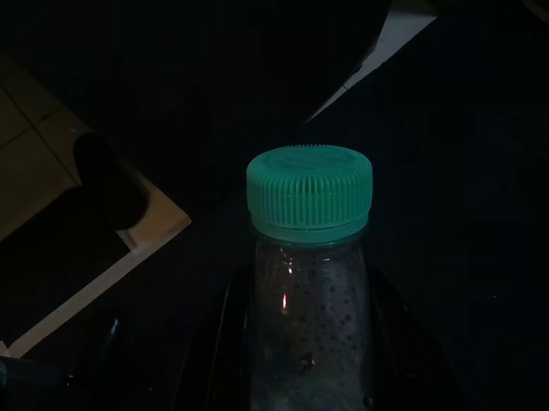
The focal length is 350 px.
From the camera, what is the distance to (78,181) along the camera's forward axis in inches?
27.87

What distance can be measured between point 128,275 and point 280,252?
65.5 cm

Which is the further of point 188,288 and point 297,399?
point 188,288

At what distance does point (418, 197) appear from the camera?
2.197 ft

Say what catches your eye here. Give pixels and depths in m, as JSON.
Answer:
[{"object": "green-capped bottle", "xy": [309, 257], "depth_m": 0.072}]

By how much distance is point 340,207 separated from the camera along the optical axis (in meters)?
0.068

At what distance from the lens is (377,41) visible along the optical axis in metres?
0.758

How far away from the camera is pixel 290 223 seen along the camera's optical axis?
0.070 m

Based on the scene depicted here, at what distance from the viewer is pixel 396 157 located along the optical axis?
2.272ft

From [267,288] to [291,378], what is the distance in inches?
0.83

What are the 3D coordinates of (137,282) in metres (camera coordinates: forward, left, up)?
(0.649, 0.255, -0.153)

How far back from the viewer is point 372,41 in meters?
0.709

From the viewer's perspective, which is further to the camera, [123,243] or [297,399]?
[123,243]

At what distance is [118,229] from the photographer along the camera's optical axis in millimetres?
675

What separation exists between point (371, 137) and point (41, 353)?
2.430 feet

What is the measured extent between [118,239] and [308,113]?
44.8cm

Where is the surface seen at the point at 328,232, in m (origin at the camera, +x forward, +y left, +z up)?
(0.070, -0.011, -0.006)
